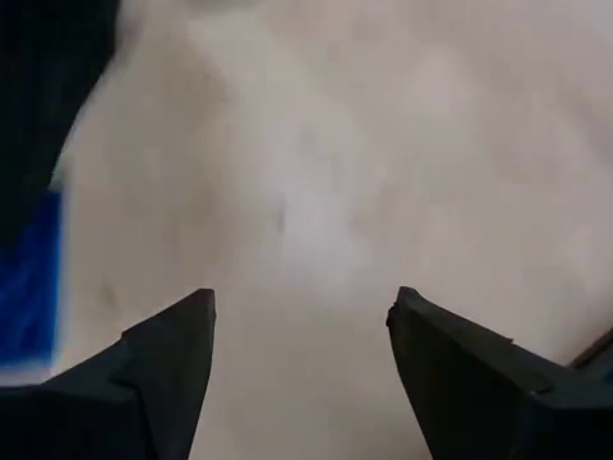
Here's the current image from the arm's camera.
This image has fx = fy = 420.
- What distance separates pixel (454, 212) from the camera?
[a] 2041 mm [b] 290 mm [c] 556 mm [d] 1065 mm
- [b]
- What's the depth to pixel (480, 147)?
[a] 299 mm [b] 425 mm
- [a]
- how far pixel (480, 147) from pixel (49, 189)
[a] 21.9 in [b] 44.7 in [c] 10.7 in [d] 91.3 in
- [c]
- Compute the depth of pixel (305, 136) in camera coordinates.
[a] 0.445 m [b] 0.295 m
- [b]
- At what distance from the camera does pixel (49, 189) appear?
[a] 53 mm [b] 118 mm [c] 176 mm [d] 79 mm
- [b]
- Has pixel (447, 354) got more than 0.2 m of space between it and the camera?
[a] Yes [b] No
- [b]
